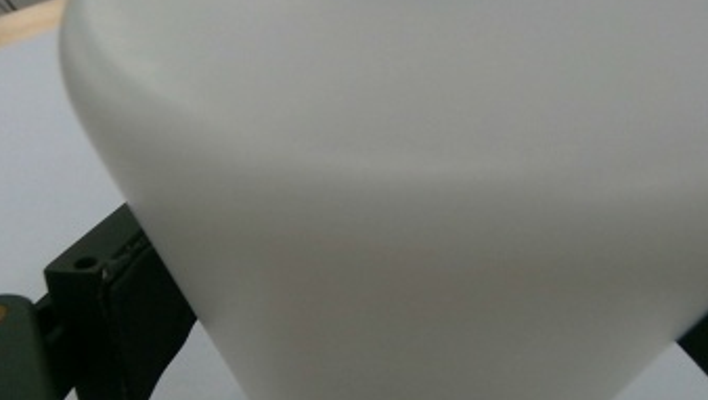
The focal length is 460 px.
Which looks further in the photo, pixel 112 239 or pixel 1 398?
pixel 112 239

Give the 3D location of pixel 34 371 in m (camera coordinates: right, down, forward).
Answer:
(-0.038, 0.020, 0.055)

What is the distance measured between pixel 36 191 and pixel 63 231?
2.9cm

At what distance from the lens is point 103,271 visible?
0.216 ft

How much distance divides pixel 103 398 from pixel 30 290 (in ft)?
0.381

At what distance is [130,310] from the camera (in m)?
0.070

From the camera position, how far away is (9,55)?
10.36 inches

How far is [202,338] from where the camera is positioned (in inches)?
5.98

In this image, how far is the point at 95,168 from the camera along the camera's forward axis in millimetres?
202

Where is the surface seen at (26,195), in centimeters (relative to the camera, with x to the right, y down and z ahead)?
(-13.7, -0.2, 19.3)

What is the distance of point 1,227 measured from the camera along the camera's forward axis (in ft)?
0.597

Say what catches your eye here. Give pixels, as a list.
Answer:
- cup (445, 193)

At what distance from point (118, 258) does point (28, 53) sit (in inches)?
10.53

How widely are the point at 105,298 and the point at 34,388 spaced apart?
1.6cm

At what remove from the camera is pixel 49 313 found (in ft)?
0.226

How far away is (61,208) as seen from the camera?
7.39 inches
